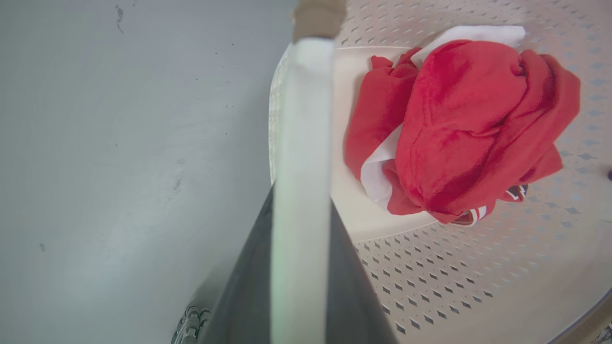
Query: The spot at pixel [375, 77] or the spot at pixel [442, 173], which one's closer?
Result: the spot at pixel [442, 173]
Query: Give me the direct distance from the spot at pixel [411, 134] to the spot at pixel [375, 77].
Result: 7.7 cm
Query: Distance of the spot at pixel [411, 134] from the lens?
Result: 18.8 cm
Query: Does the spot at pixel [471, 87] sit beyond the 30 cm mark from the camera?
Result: no
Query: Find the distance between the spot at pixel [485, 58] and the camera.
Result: 17.7 cm
